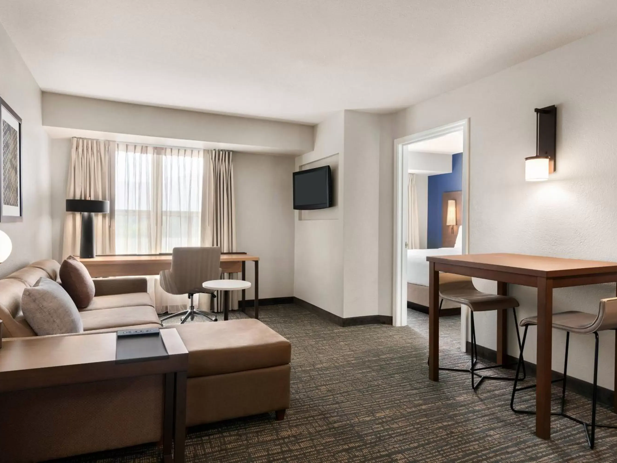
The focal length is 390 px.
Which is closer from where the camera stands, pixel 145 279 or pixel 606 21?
pixel 606 21

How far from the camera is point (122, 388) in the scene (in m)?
1.76

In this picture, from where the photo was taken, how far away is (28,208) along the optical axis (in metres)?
3.22

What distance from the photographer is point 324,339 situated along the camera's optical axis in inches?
155

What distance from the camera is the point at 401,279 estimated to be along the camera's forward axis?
447 cm

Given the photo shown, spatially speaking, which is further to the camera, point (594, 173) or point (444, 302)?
point (444, 302)

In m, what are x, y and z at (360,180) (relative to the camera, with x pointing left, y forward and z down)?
(-0.59, 4.45, -0.58)

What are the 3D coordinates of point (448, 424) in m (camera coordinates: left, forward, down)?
(-0.80, 2.27, 1.11)

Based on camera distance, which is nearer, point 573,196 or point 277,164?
point 573,196

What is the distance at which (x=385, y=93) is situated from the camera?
12.7 ft

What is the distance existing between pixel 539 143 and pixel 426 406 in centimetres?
204

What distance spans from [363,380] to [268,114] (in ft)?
10.4

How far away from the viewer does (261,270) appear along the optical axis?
18.2 ft

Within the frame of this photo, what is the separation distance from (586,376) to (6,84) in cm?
444

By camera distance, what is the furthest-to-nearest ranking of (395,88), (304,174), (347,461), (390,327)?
(304,174) → (390,327) → (395,88) → (347,461)

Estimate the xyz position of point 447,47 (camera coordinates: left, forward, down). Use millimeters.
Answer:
(-994, 2838, -1323)

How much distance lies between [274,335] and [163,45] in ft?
7.22

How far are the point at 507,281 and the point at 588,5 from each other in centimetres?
165

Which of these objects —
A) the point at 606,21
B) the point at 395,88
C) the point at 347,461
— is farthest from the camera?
the point at 395,88

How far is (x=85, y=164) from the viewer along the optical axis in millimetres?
4454

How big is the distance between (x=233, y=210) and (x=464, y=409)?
3.67 metres

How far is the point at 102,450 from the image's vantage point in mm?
1762

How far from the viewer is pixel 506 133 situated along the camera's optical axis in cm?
323
